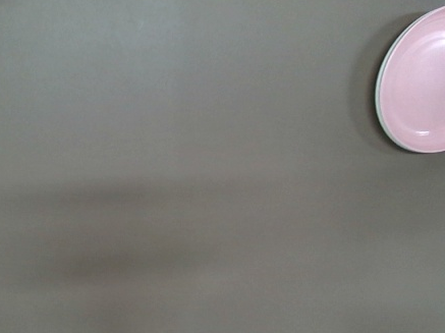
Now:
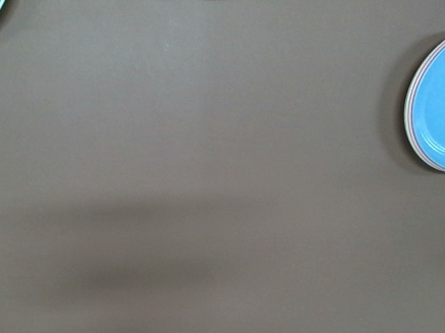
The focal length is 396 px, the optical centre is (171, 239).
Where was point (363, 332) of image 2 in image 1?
[335, 307]
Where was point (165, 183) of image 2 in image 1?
[142, 163]
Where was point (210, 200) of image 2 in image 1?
[186, 179]
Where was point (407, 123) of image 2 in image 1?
[378, 103]
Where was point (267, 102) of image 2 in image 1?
[241, 81]
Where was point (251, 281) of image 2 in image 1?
[227, 259]
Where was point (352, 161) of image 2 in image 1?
[325, 140]
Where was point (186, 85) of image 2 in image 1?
[161, 63]
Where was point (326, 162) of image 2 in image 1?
[299, 141]
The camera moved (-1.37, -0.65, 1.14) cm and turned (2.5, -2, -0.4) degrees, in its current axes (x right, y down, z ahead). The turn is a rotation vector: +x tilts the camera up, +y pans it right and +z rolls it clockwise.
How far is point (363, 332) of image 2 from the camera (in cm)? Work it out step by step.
Same point in image 1: (335, 307)
Lens distortion: small
Without the rotation = (335, 307) rotated by (-2.5, 2, 0.4) degrees = (352, 327)
Disparity in x = 352 - 363 = -11 px
Pixels from centre = 352 - 171 = 181 px
Depth = (focal length * move right - pixels from centre * move ahead) / disparity = (396 * (-1.37) - 181 * 1.14) / (-11) = (-542.52 - 206.34) / (-11) = -748.86 / (-11) = 68.1 cm
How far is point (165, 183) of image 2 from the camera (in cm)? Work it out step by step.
Same point in image 1: (142, 163)
Lens distortion: small
Without the rotation = (142, 163) rotated by (-2.5, 2, 0.4) degrees = (156, 181)
Disparity in x = 156 - 165 = -9 px, too small to triangulate
Estimated depth ≈ 57.3 cm
